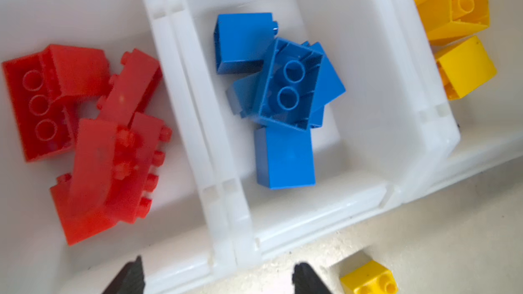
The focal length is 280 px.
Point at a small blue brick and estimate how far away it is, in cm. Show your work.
Location: (287, 78)
Edges: (259, 78), (314, 92)
Size in pixels = √((314 − 259)² + (92 − 78)²) = 57 px
Real size ≈ 3.4 cm
Distance from the camera = focal length × real size / size in pixels = 280 × 3.4 / 57 = 16.7 cm
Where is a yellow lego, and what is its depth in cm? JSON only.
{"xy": [368, 285], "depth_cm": 19.8}
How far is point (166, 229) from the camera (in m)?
0.203
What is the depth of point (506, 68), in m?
0.206
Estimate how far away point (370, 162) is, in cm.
19.4
